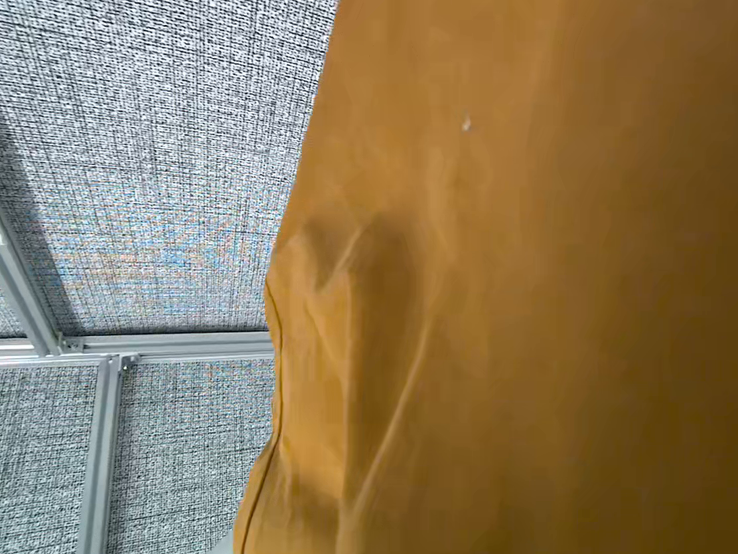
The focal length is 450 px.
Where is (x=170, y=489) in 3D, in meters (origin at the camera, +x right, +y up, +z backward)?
(-0.334, -0.344, -0.812)

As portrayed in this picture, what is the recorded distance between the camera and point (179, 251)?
752 mm

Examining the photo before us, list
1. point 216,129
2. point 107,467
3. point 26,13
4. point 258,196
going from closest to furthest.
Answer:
point 26,13 → point 216,129 → point 258,196 → point 107,467

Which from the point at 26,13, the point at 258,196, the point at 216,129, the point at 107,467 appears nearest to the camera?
the point at 26,13

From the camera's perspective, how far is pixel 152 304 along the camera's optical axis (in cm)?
85.8

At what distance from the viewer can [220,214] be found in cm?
69.6

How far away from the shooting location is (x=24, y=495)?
2.501ft

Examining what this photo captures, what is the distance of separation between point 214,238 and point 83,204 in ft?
0.53

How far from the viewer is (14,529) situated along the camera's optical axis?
0.74 m

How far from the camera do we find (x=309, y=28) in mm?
498

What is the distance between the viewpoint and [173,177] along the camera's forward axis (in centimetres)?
63.4

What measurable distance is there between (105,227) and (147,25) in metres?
0.31

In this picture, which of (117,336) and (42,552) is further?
(117,336)

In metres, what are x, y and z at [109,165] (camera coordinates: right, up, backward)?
(-0.312, 0.126, -0.611)

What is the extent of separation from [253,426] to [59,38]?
0.64 metres

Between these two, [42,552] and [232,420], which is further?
[232,420]

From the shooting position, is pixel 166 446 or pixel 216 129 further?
pixel 166 446

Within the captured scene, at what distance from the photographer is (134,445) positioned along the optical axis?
0.84m

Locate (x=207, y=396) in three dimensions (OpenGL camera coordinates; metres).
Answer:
(-0.304, -0.219, -0.910)

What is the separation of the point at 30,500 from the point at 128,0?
0.70 metres

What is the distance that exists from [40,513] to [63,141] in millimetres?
538

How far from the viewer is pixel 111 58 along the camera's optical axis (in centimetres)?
50.3

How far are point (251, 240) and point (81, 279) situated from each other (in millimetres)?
269
